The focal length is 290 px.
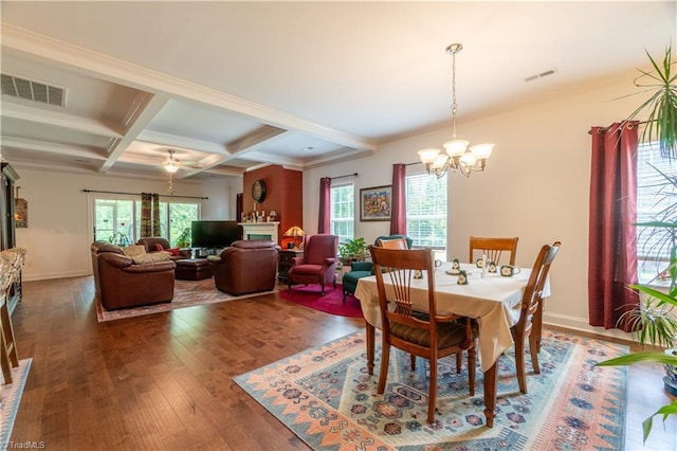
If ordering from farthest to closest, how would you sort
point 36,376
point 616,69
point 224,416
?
1. point 616,69
2. point 36,376
3. point 224,416

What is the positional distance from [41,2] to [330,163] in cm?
467

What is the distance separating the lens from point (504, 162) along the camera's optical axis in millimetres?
3820

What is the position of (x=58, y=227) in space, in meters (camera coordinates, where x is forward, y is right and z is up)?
(7.02, -6.66, -0.04)

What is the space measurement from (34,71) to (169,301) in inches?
126

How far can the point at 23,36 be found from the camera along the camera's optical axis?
7.51 ft

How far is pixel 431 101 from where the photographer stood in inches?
142

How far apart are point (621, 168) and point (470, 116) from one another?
1773 millimetres

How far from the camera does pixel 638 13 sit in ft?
7.01

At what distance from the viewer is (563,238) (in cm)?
339

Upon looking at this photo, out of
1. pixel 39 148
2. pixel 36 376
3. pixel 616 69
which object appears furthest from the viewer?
pixel 39 148

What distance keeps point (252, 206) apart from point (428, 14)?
6.31 m

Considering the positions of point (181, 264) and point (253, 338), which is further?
point (181, 264)

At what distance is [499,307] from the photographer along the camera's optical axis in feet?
5.58

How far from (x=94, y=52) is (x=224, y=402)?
10.0 feet

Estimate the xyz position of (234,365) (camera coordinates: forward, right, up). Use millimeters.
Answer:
(2541, -898, -1207)

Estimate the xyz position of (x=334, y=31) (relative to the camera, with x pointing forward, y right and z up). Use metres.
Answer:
(2.30, -0.03, 1.51)

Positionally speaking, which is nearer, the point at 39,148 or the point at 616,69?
the point at 616,69

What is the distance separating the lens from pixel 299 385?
2.22m

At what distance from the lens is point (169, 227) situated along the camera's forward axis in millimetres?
8695

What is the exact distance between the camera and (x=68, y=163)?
6.69 m

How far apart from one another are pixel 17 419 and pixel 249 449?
4.93 ft

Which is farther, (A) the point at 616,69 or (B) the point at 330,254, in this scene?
(B) the point at 330,254
